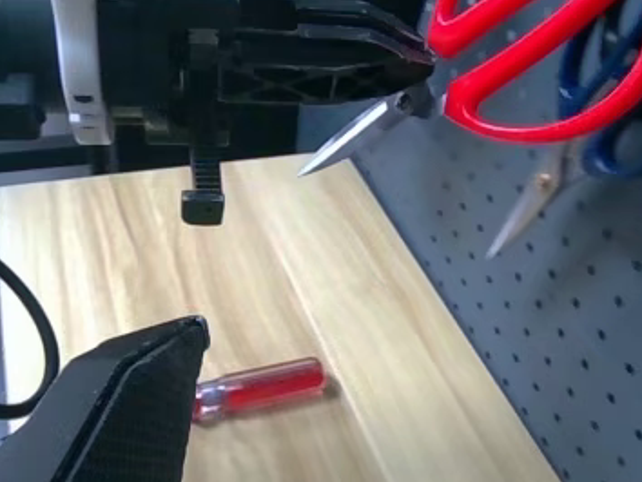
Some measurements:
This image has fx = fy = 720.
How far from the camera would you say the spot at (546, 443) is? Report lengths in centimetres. 40.2 cm
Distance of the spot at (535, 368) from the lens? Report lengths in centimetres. 40.0 cm
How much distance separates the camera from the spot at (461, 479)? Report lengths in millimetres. 393 mm
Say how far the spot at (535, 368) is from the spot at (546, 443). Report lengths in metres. 0.045 m
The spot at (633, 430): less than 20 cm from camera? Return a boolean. false
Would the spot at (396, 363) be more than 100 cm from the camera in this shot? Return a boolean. false
